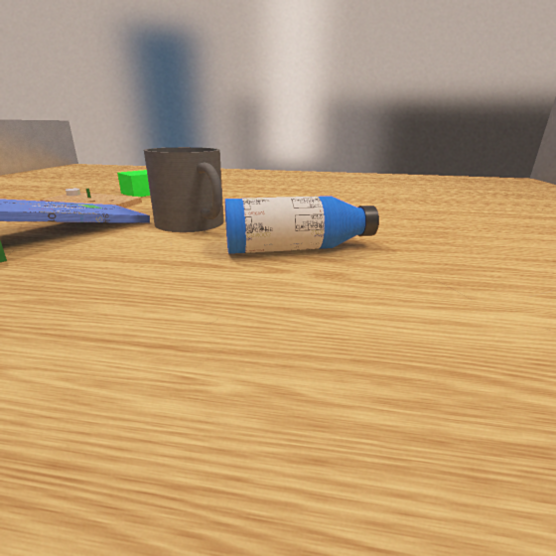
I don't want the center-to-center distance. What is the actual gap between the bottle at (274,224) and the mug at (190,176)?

0.02 metres

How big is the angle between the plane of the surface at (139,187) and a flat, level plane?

90 deg

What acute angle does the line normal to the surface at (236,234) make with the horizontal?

1 deg

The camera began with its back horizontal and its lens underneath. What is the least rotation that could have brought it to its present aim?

65 deg

